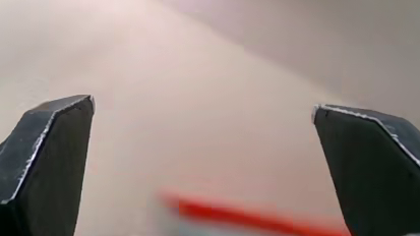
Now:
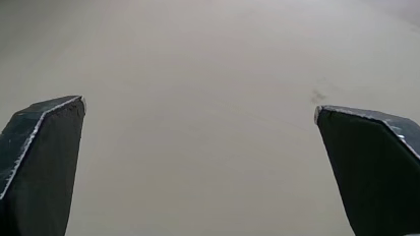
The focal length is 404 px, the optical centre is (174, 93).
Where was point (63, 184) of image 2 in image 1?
on the gripper
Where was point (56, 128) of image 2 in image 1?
on the gripper
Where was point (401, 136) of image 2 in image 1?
on the gripper
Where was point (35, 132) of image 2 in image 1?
on the gripper
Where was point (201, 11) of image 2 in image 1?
out of view
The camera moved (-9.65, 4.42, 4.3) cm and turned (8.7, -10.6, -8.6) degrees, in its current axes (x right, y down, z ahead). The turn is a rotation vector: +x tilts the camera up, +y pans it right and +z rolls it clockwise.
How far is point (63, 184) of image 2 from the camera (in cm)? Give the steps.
In image 1: it moves with the camera, so can't triangulate
Depth by eye: about 8.3 cm
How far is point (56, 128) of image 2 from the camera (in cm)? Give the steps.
In image 1: it moves with the camera, so can't triangulate
Depth by eye: about 8.1 cm
